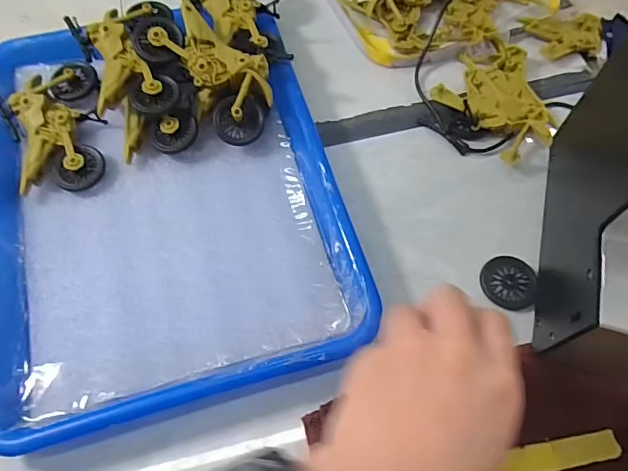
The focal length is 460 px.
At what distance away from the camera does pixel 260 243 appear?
0.33m

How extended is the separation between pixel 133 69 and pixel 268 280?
192mm

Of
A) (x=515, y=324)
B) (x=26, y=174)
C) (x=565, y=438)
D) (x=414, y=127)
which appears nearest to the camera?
(x=565, y=438)

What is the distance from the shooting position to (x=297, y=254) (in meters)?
0.33

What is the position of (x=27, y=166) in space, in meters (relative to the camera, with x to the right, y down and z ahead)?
(-0.213, -0.052, 0.341)

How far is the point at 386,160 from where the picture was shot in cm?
37.3

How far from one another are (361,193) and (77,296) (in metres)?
0.21

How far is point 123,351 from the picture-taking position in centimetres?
29.4

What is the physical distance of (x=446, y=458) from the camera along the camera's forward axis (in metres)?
0.15

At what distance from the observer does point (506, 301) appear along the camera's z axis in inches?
12.50

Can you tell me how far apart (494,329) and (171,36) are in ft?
1.01

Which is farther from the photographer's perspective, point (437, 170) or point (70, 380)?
point (437, 170)

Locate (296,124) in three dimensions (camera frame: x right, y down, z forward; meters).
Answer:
(-0.014, -0.086, 0.361)

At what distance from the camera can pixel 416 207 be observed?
1.157 ft

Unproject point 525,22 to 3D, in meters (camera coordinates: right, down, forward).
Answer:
(0.192, -0.194, 0.429)

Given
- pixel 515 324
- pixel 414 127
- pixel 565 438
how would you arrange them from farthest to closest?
pixel 414 127 > pixel 515 324 > pixel 565 438

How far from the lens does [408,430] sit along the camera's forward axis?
0.522 feet

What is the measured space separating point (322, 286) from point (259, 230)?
0.06 metres

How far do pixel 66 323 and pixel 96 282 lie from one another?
0.03m

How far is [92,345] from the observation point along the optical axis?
0.29 m

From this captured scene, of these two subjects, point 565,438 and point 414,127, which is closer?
point 565,438

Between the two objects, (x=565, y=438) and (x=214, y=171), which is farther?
(x=214, y=171)

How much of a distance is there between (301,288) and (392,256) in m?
0.07
